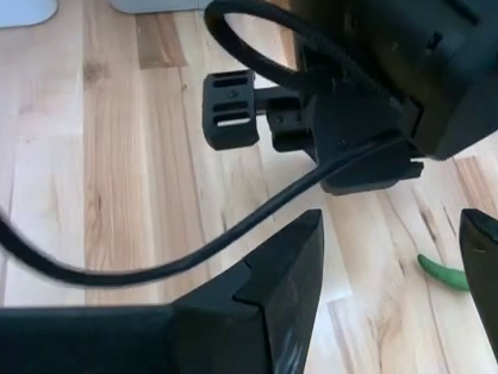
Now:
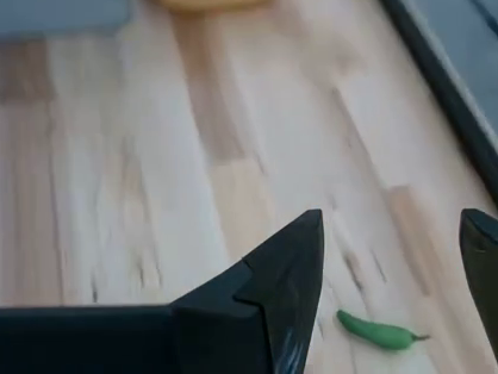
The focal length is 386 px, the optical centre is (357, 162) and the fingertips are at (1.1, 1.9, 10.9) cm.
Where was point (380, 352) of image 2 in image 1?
[451, 292]
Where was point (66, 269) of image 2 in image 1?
[203, 211]
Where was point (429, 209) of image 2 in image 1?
[492, 174]
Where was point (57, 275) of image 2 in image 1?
[198, 216]
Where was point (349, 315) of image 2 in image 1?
[427, 258]
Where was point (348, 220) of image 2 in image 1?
[425, 184]
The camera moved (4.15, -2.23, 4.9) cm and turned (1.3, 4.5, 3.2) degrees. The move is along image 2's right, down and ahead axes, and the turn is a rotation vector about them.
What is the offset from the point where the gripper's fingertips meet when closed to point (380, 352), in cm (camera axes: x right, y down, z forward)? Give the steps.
Match in image 1: (451, 292)
Lens distortion: small
With the camera's turn undone = (451, 292) rotated by (-1.3, -4.5, -3.2) degrees = (427, 295)
Disparity in y = 295 - 352 = -57 px
Pixels from centre = 295 - 162 = 133 px
Depth = (focal length · move down - pixels from centre · move ahead) / disparity = (386 · (-2.23) - 133 · 4.9) / (-57) = (-860.78 - 651.7) / (-57) = -1512.48 / (-57) = 26.5 cm
Right of the camera ≈ 1.6 cm
Down from the camera ≈ 13.2 cm
From the fingertips = (right, down, depth) - fingertips = (1.6, 13.2, 26.5) - (1.1, 1.9, 10.9) = (0.5, 11.3, 15.6) cm
Between the fingers? no
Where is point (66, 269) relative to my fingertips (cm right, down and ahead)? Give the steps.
Match in image 1: (203, 211)
Lens distortion: small
With the camera's turn undone = (203, 211) rotated by (-1.3, -4.5, -3.2) degrees = (169, 232)
Disparity in x = 169 - 66 = 103 px
Pixels from centre = 169 - 357 = -188 px
Depth = (focal length · move right - pixels from centre · move ahead) / disparity = (386 · 4.15 - (-188) · 4.9) / 103 = (1601.9 - (-921.2)) / 103 = 2523.1 / 103 = 24.5 cm
Right of the camera ≈ -18.7 cm
Down from the camera ≈ 6.9 cm
From the fingertips = (right, down, depth) - fingertips = (-18.7, 6.9, 24.5) - (1.1, 1.9, 10.9) = (-19.8, 5.0, 13.6) cm
Between the fingers? no
